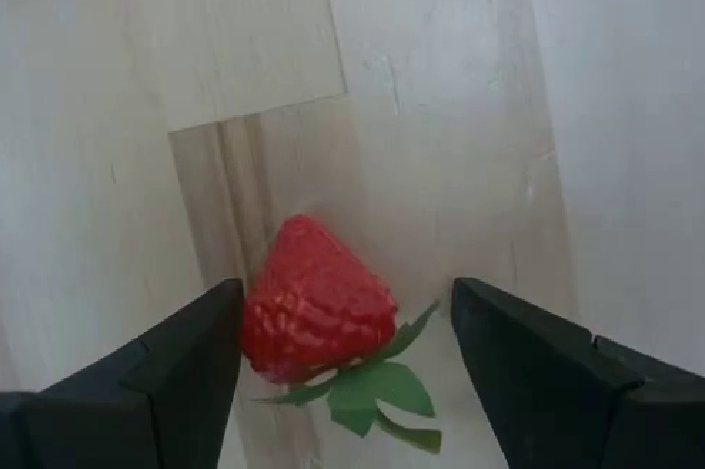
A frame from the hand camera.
Prompt: How far does the camera sit from the red strawberry, in cm?
Response: 9.4 centimetres

Prompt: How much is the width of the red strawberry, in cm?
Response: 3.2 centimetres

